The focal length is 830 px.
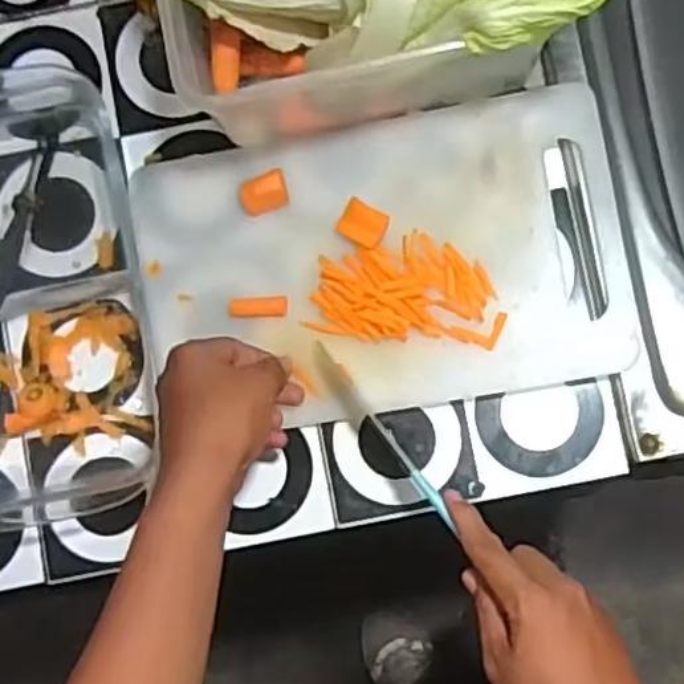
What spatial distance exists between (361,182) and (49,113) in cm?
21.9

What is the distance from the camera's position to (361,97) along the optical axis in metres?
0.538

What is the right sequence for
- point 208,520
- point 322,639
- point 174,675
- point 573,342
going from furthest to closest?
point 322,639 > point 573,342 > point 208,520 > point 174,675

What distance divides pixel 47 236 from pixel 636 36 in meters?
0.470

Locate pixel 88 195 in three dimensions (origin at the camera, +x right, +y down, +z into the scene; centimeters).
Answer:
(-17.1, -9.8, 59.1)

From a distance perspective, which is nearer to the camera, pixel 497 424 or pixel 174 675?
pixel 174 675

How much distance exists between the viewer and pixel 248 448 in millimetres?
451

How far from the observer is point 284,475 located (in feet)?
1.836

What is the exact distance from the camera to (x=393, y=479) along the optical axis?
0.548 m

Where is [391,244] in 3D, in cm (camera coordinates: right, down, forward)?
(3.4, -6.4, 56.1)

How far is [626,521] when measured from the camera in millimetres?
1251

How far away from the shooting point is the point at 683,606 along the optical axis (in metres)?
1.226

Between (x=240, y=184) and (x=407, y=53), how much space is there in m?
0.145

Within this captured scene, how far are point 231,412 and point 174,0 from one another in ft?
0.803

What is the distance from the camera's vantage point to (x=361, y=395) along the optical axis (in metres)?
0.550

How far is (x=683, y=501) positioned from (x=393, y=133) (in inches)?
37.09

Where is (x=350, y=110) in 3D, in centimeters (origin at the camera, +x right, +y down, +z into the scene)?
(0.7, -15.1, 56.3)

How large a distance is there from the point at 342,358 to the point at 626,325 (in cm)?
18.7

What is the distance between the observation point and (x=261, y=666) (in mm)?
1259

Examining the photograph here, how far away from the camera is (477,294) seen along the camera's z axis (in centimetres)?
54.2

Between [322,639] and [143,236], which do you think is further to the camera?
[322,639]

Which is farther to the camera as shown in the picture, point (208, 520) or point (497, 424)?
point (497, 424)

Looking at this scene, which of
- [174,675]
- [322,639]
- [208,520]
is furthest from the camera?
[322,639]
